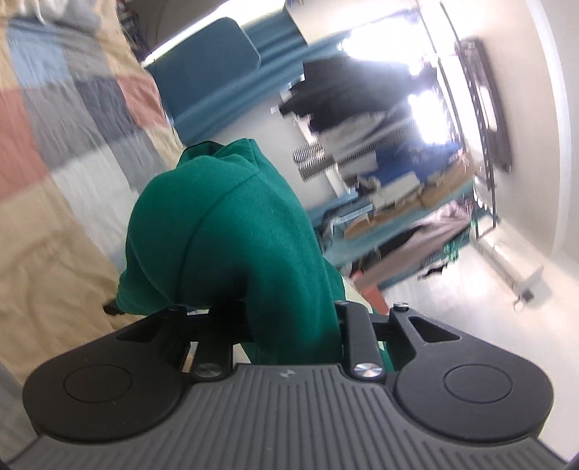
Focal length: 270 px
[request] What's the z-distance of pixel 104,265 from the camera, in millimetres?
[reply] 350 mm
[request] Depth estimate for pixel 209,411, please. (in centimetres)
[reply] 4.6 cm
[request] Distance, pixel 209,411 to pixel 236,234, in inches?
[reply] 2.0 in
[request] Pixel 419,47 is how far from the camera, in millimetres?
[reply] 1732 mm
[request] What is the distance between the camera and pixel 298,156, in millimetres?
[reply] 2137 mm
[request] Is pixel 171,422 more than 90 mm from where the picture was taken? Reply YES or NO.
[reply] NO
